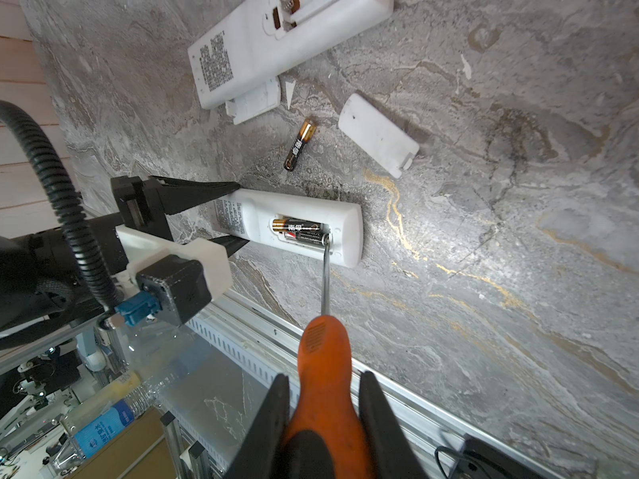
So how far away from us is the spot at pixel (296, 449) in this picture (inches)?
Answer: Approximately 2.5 in.
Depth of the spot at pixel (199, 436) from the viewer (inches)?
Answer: I'd estimate 24.7 in.
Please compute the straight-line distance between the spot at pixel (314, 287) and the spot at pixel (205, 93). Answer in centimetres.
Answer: roughly 19.4 cm
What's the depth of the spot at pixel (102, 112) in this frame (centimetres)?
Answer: About 39.1 cm from the camera.
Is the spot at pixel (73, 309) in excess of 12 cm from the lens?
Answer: yes
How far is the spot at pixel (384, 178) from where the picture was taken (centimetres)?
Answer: Estimated at 19.3 cm.
